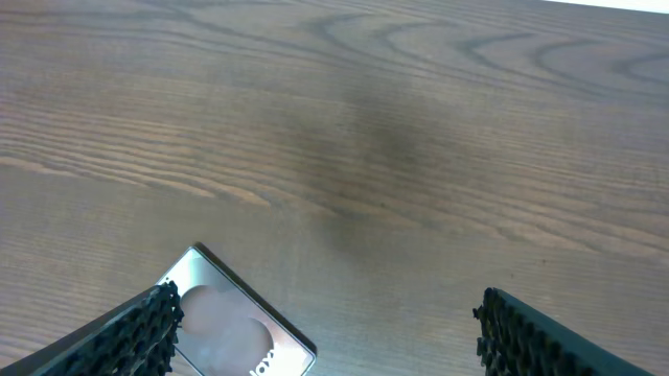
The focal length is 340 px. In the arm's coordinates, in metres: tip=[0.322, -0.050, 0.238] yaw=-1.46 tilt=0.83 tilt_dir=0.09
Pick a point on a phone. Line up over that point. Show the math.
Phone: at (240, 341)
Going straight down, the gripper lands at: (329, 318)
Offset right in the picture: about -0.081 m
Offset up in the picture: about -0.020 m
Picture right, in the arm's axes = (cos(yaw), sin(yaw)) = (cos(-1.46), sin(-1.46)) = (0.111, -0.994)
Picture up, in the arm's axes = (-sin(yaw), cos(yaw)) = (0.994, 0.111)
Move = offset right * picture right + offset up * picture up = -0.081 * (0.111, -0.994) + (-0.020) * (0.994, 0.111) = (-0.029, 0.078) m
Target = tip + move = (0.322, -0.050) + (-0.029, 0.078) = (0.293, 0.028) m
Distance to move = sqrt((-0.029)^2 + 0.078^2) = 0.083 m
Lined up to begin with (within 0.02 m)? 0.083 >= 0.02, so no
